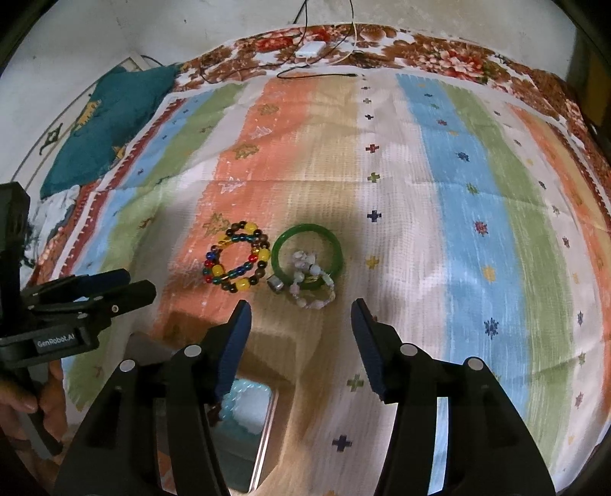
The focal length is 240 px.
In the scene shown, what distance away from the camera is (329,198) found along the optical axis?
0.904ft

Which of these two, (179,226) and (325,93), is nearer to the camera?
(179,226)

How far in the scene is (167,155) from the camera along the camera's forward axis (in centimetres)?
39.7

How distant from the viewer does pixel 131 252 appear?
0.936 ft

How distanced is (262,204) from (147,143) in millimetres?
452

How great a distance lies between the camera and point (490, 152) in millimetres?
275

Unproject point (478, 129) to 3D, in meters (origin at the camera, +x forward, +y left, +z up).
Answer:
(0.311, -0.331, 0.229)

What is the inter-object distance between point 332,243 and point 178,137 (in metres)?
0.44

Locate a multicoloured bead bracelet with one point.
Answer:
(218, 269)

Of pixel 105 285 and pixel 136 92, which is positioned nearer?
pixel 105 285

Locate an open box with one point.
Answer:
(273, 412)

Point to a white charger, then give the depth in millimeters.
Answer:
(310, 49), 553 millimeters

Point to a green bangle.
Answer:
(306, 229)

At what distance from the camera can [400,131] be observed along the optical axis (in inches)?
12.33

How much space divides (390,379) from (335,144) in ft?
1.06

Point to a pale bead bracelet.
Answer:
[314,300]

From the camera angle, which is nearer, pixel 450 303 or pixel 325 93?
pixel 450 303

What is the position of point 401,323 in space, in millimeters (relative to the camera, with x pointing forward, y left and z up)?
(194, -88, -67)

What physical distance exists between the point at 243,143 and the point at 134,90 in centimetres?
65.7

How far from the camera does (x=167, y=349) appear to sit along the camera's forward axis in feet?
0.49

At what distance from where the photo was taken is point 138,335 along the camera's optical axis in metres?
0.16

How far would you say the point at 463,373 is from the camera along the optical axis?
0.06 meters

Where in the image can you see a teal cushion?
[114,114]
